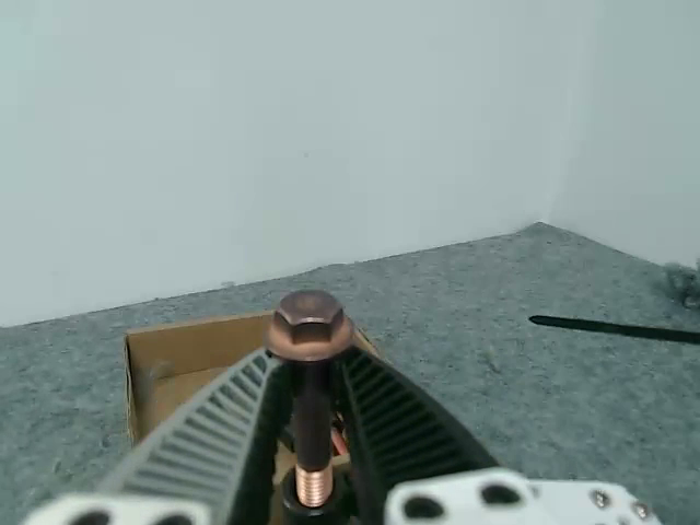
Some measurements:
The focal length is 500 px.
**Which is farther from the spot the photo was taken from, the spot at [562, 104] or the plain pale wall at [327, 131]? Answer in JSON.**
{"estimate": "spot at [562, 104]"}

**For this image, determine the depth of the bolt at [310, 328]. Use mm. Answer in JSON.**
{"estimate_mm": 116}

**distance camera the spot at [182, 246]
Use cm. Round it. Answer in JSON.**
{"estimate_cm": 63}

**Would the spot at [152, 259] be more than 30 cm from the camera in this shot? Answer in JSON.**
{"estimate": true}

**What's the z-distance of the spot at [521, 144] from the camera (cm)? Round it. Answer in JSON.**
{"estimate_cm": 85}

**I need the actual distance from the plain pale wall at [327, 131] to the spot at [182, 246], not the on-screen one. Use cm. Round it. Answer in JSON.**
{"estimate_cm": 24}

